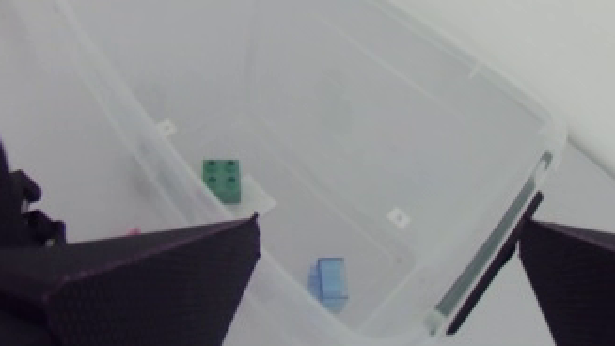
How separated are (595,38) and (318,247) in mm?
383

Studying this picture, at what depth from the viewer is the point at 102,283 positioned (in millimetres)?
54

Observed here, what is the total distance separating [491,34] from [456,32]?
0.054 metres

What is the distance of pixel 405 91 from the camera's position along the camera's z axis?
281 millimetres

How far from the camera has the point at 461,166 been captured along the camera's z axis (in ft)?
0.900

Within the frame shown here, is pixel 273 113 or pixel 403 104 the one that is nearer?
pixel 403 104

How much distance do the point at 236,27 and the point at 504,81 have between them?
0.746 ft

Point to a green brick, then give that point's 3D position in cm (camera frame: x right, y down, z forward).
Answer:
[228,179], at (-6.4, 0.6, 34.5)

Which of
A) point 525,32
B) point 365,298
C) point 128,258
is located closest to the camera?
point 128,258

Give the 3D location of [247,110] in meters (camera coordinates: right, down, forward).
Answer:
(-0.061, -0.061, 0.422)

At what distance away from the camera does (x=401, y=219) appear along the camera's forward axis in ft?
1.149

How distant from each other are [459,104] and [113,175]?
0.292 m

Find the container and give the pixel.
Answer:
[412, 42]

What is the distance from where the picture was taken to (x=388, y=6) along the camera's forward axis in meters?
0.265

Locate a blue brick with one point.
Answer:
(331, 281)

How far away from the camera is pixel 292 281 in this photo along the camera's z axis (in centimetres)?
14.0

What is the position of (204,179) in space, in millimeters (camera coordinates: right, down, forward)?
(-84, 7, 342)

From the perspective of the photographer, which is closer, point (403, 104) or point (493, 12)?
point (403, 104)

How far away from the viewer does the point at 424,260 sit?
0.347 m

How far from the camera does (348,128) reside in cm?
33.9
